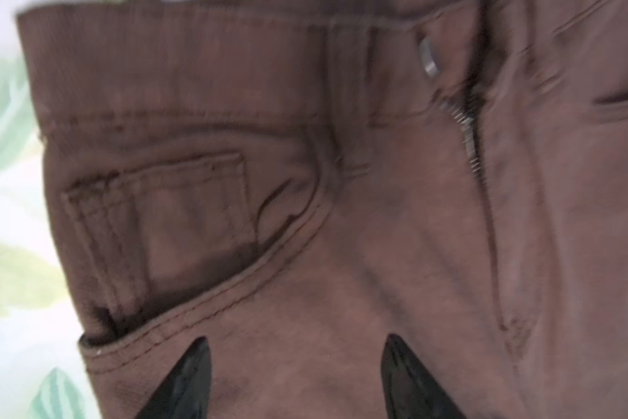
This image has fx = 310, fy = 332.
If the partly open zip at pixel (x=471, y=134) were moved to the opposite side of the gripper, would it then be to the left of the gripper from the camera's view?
yes
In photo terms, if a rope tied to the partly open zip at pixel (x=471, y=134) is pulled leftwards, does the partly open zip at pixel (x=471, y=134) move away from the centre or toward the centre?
toward the centre
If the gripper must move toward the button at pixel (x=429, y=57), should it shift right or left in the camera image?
right
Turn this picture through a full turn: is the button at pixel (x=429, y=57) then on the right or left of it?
right
